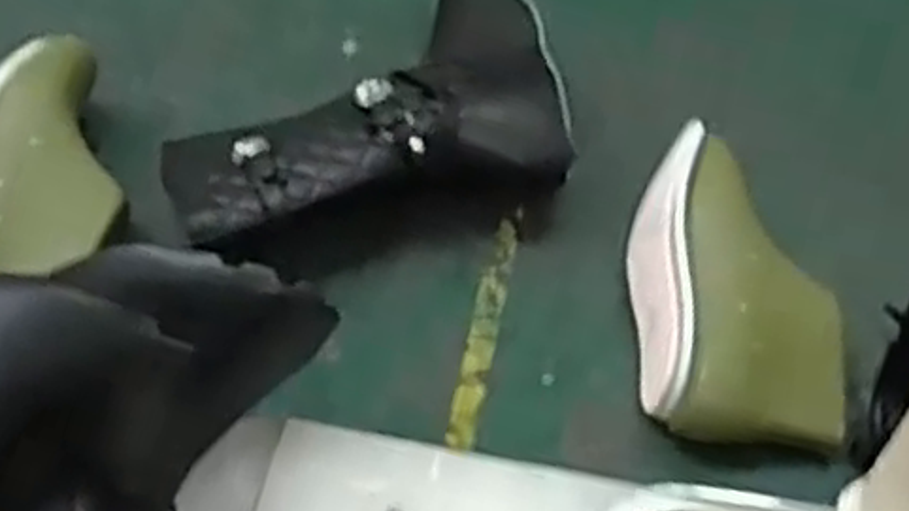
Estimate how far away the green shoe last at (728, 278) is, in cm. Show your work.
Opposite edges: (701, 120), (736, 444)
Actual size ≈ 16.0 cm
Size in pixels = √((736 - 701)² + (444 - 120)²) = 326 px
Focal length ≈ 1280 px
Depth = focal length × actual size / size in pixels = 1280 × 16.0 / 326 = 62.8 cm
